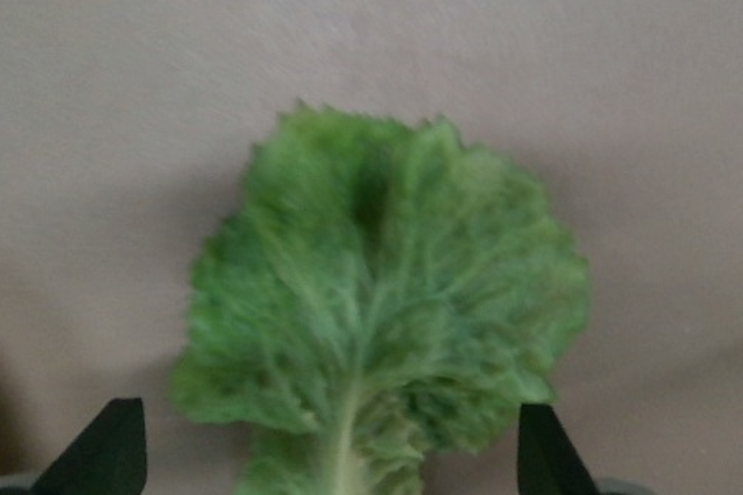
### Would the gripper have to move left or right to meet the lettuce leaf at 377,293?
right

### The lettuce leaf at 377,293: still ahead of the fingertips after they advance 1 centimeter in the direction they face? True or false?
true

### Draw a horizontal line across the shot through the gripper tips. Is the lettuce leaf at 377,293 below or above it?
above

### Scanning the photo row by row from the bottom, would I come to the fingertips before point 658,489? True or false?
false

